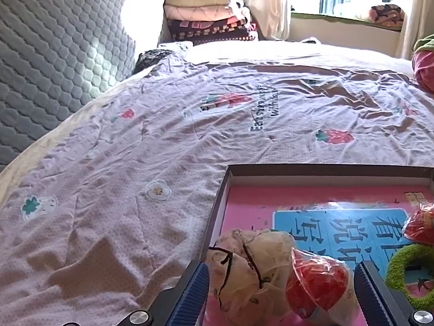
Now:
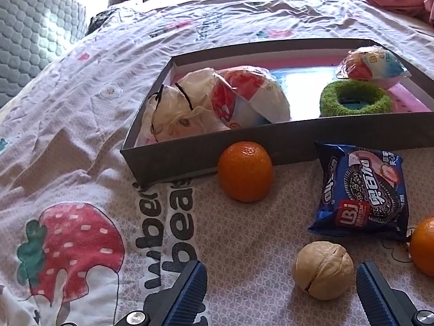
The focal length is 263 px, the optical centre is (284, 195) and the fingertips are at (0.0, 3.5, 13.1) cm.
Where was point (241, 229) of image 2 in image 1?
out of view
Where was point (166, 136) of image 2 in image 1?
[236, 317]
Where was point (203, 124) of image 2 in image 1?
[273, 301]
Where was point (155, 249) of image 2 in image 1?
out of view
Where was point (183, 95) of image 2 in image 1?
[252, 268]
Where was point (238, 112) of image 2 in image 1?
[314, 317]
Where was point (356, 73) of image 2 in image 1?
[423, 237]
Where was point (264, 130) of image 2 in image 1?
out of view
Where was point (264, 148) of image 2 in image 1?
out of view
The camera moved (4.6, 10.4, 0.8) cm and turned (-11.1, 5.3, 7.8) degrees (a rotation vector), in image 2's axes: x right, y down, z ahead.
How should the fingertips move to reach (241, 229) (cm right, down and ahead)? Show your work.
Match in image 1: out of view, so can't triangulate
Depth: about 16.0 cm
Right of the camera = (x - centre x) * depth / focal length = (241 - 284) * 16.0 / 263 = -2.6 cm
Down from the camera = (y - centre y) * depth / focal length = (229 - 195) * 16.0 / 263 = 2.1 cm
From the fingertips = (right, down, depth) - fingertips = (-2.6, 2.1, 16.0) - (0.0, 3.5, 13.1) = (-2.6, -1.4, 2.9) cm
Between the fingers? no
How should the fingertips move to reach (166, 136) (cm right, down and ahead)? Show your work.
Match in image 1: (236, 317)
Lens distortion: too large to triangulate
Depth: about 18.5 cm
Right of the camera: about -9.1 cm
Down from the camera: about -4.6 cm
From the fingertips = (right, down, depth) - fingertips = (-9.1, -4.6, 18.5) - (0.0, 3.5, 13.1) = (-9.1, -8.1, 5.4) cm
Between the fingers? no
